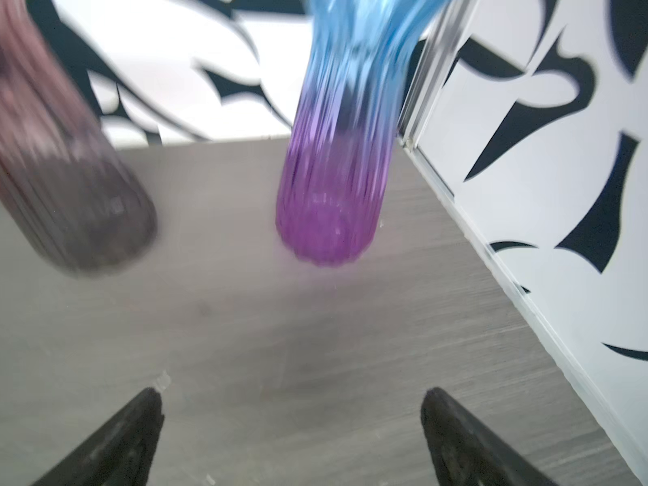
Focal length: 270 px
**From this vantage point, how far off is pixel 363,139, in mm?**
It's roughly 195mm from the lens.

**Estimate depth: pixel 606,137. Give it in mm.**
I'd estimate 283mm.

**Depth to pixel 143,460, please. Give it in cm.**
Around 7.3cm.

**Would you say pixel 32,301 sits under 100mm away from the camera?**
No.

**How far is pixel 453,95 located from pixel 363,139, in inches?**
Estimated: 12.0in.

